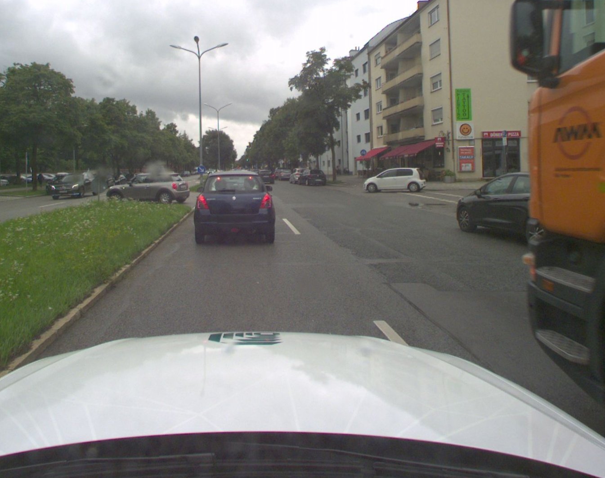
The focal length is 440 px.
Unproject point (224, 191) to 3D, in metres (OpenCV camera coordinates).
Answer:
(-1.57, -0.93, 8.66)

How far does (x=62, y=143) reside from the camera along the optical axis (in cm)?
4098

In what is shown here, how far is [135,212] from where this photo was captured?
480 inches

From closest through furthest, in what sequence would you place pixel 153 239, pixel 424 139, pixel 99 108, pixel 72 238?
pixel 72 238, pixel 153 239, pixel 424 139, pixel 99 108

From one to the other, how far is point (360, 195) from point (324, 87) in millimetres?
17720

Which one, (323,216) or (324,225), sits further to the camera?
(323,216)

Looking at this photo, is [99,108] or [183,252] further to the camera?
[99,108]

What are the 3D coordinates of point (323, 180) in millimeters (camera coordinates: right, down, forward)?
(1786, -5011, 38271)

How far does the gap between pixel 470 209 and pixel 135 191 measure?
13541mm

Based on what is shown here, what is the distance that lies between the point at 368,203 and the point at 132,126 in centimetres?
4737

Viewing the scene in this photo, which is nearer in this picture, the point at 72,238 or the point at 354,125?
the point at 72,238

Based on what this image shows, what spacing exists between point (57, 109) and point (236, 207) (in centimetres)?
3149

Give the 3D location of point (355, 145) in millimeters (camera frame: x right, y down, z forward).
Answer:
(7094, -12588, 59933)

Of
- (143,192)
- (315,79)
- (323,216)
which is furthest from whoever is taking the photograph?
(315,79)

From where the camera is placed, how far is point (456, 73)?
3338cm

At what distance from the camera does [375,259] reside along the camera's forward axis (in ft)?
25.0

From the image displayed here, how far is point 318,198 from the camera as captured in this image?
22235 millimetres

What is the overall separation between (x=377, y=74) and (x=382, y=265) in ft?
154

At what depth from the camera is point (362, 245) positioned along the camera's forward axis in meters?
8.92

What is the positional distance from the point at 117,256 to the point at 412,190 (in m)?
22.5

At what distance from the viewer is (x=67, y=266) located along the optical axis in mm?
5429

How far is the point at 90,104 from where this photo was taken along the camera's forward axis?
42.0 meters

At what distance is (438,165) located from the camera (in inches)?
1478
